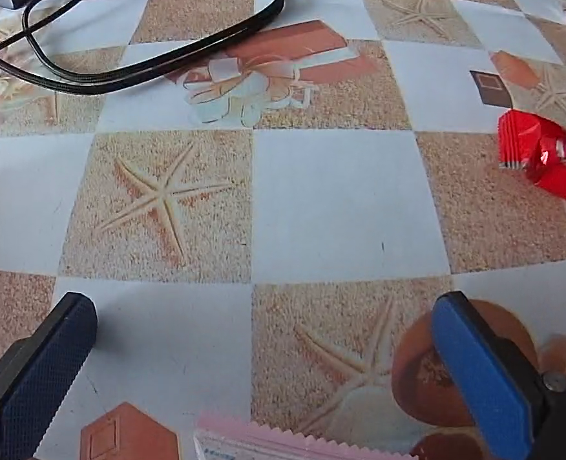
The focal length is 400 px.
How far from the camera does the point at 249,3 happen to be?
19.0 centimetres

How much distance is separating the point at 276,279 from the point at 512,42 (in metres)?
0.20

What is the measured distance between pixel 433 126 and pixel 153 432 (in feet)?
0.49

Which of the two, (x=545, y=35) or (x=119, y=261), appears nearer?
(x=119, y=261)

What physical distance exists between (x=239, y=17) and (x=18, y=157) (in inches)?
5.05

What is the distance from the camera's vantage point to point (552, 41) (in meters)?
0.20

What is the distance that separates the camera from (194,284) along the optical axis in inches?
4.59

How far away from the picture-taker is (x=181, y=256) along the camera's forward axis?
121 millimetres

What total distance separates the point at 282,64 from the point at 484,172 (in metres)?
0.10

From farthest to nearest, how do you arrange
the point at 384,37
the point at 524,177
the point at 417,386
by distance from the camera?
the point at 384,37 > the point at 524,177 > the point at 417,386

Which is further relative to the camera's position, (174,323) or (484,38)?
(484,38)

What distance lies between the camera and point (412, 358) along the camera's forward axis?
0.11 metres

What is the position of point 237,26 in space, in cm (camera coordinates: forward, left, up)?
(17.1, 2.1, 9.7)

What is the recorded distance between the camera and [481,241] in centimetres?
12.6

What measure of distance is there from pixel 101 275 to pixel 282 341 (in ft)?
0.20

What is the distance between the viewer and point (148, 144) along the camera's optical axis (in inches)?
5.56

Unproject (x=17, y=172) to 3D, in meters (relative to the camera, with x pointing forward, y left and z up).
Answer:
(0.134, 0.107, 0.021)

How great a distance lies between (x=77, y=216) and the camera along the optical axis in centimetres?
12.6

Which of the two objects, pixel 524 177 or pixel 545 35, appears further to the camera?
pixel 545 35

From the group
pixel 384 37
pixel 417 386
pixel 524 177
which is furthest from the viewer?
pixel 384 37

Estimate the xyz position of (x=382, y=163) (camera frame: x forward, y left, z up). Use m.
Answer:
(0.140, -0.037, 0.024)

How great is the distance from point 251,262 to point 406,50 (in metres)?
0.13

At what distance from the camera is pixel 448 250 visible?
12.4 centimetres
